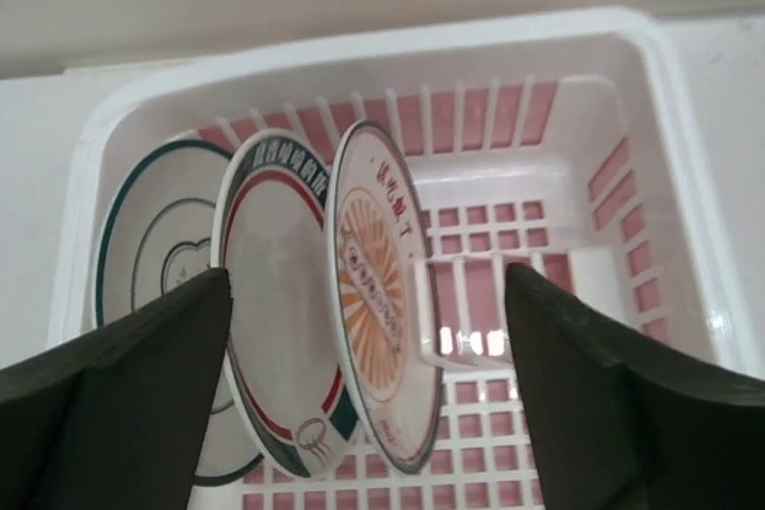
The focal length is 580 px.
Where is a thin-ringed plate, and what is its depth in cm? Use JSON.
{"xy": [376, 239], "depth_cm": 31.5}
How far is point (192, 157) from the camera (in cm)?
30.9
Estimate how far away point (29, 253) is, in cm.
44.2
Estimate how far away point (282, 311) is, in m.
0.293
